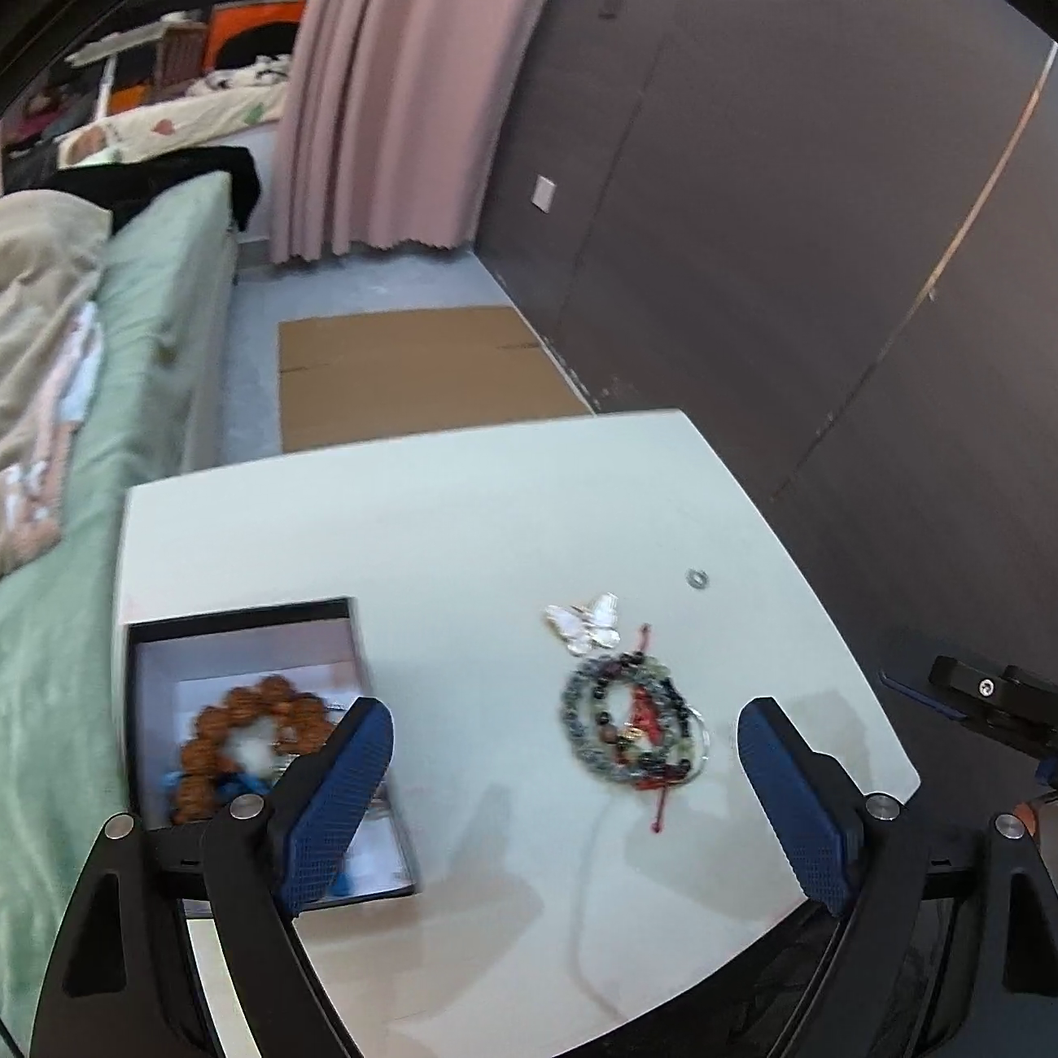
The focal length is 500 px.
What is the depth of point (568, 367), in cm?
119.3
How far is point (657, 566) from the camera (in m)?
0.318
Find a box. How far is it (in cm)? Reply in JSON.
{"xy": [185, 662], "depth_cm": 17.5}
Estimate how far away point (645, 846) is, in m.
0.214
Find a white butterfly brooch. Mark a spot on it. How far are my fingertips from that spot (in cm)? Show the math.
Where the fingertips would meet: pixel (561, 695), depth ≈ 13.1 cm
White butterfly brooch: pixel (583, 626), depth ≈ 27.7 cm
Forward = object depth - fingertip depth = 27.7 - 13.1 = 14.6 cm
Right of the fingertips ≈ 1.2 cm
Down from the fingertips ≈ -0.1 cm
Straight-line distance = sqrt(forward^2 + right^2 + down^2) = sqrt(14.6^2 + 1.2^2 + (-0.1)^2) = 14.6 cm
